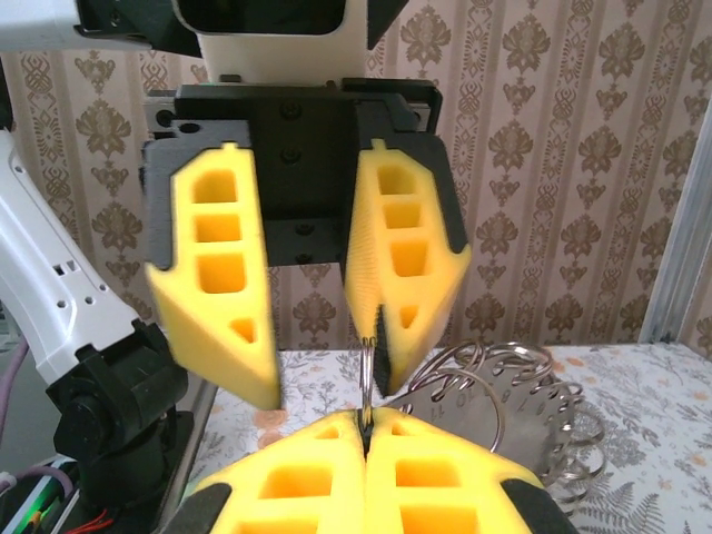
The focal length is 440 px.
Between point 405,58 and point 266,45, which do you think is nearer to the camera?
point 266,45

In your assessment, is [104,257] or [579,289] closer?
[104,257]

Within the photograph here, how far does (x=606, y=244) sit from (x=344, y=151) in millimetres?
700

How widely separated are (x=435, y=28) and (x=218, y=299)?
23.44 inches

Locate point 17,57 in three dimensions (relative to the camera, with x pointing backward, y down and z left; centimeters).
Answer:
(-53.7, -26.1, 42.7)

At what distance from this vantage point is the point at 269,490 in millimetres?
68

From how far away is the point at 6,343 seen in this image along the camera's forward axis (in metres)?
0.594

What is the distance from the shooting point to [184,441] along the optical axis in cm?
43.4

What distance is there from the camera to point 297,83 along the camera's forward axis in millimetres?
139

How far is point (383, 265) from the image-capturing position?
0.106 metres

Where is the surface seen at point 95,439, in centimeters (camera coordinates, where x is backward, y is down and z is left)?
(-30.6, 12.4, 18.8)

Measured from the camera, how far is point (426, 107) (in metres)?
0.153

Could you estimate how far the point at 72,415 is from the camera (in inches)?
12.01

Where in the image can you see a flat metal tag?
[507, 417]

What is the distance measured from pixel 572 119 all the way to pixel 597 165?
0.085 metres

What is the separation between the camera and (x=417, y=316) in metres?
0.103

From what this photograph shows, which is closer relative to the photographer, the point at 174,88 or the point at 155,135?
the point at 155,135

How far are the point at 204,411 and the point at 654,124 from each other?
29.38 inches
